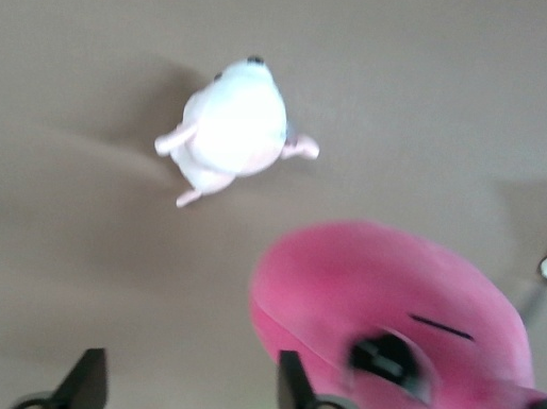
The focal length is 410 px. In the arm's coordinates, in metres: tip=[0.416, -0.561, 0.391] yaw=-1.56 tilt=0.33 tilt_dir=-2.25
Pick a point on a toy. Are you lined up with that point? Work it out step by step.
Toy: pixel (384, 299)
Spot straight below the gripper: (130, 191)
Gap right in the picture: about 0.163 m
Gap up in the picture: about -0.035 m
Picture right, in the arm's axes = (cos(yaw), sin(yaw)) = (cos(-1.56), sin(-1.56)) = (0.011, -1.000)
Picture up, in the arm's axes = (-sin(yaw), cos(yaw)) = (1.000, 0.011)
Move = gap right * picture right + gap up * picture up = 0.163 * (0.011, -1.000) + (-0.035) * (1.000, 0.011) = (-0.033, -0.163) m
New position = tip + move = (0.416, -0.561) + (-0.033, -0.163) = (0.383, -0.724) m
Length of the move = sqrt((-0.033)^2 + (-0.163)^2) = 0.166 m
Lined up (within 0.02 m)? 0.166 >= 0.02, so no
